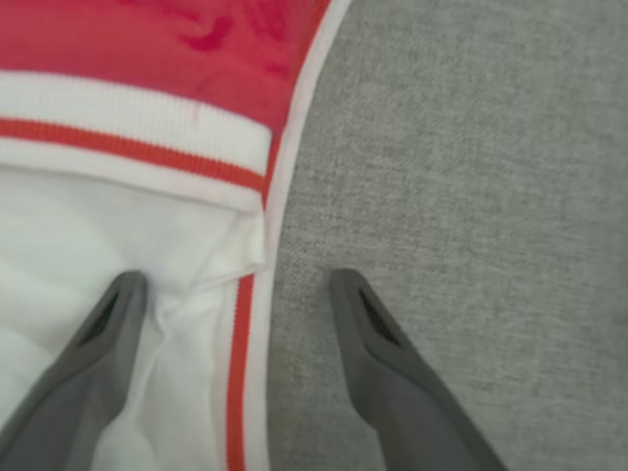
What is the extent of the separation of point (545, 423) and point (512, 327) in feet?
0.074

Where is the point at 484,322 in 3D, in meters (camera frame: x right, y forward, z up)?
(0.037, 0.112, -0.019)

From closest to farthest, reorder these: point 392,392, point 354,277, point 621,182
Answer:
point 392,392 → point 354,277 → point 621,182

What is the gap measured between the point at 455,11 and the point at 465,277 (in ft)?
0.205

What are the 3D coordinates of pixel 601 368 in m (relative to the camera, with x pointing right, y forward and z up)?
(0.064, 0.118, -0.030)

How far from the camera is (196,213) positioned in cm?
9.3

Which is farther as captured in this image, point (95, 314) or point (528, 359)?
point (528, 359)

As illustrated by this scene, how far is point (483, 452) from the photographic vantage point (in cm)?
7.0

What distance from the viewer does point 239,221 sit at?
0.095 metres

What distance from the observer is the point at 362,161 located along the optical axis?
109 mm

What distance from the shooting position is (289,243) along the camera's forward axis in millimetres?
103

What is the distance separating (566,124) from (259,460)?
0.104m

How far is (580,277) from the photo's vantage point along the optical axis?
0.119m

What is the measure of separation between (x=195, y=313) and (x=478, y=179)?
0.070m

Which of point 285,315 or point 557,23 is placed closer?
point 285,315

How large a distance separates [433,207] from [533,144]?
2.9 cm

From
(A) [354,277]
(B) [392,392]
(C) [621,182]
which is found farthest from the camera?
(C) [621,182]

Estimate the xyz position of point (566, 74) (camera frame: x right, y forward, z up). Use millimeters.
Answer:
(59, 124, 38)

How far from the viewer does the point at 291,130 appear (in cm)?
10.3

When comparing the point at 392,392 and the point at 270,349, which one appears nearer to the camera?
the point at 392,392

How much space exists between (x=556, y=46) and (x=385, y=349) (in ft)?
0.289

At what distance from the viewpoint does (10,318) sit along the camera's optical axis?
0.293 feet

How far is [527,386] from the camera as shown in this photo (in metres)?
0.113
